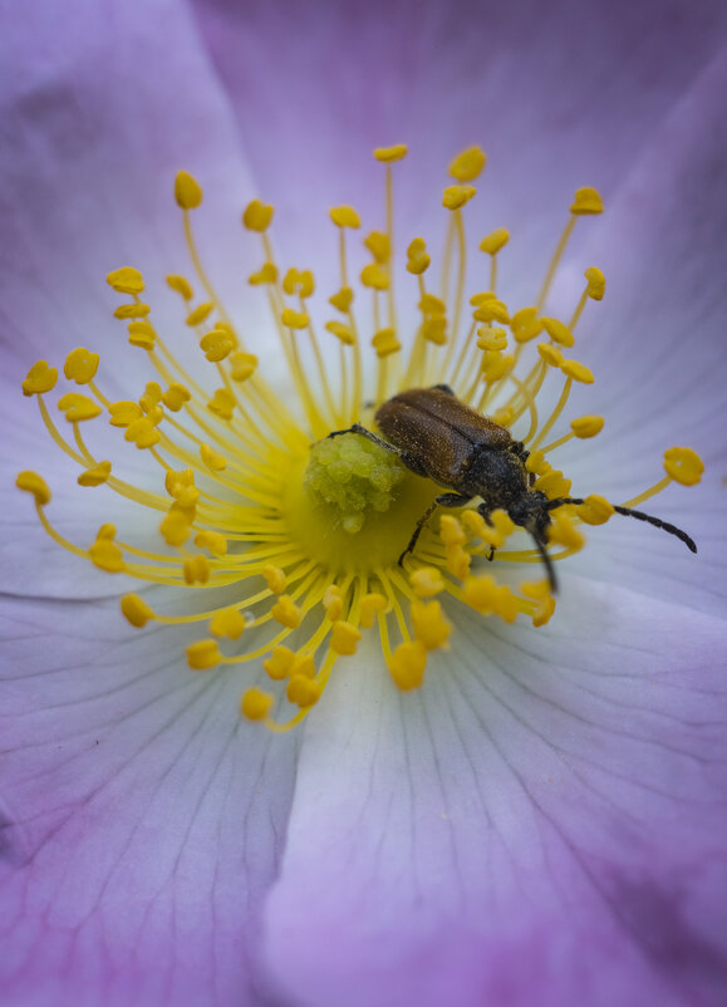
quick q: the ring of stamens under 2 cm from the cam?
1: Yes 2: No
Answer: 2
Report the depth value at the beetle.
1: 4.4 cm 2: 11.6 cm 3: 7.1 cm 4: 18.8 cm
Answer: 1
What's the camera depth reading for pixel (550, 21)?
1: 5.2 cm 2: 1.4 cm 3: 2.7 cm
Answer: 1
camera to pixel (69, 623) distance pls
1: 8.5 cm 2: 4.4 cm
Answer: 2
If I'm looking through this camera, how far away is pixel (26, 423)?
1: 18.4 cm 2: 4.7 cm 3: 9.3 cm 4: 36.4 cm
Answer: 2
What's the depth to pixel (388, 539)?
1: 1.5 cm 2: 2.6 cm 3: 4.5 cm
Answer: 3
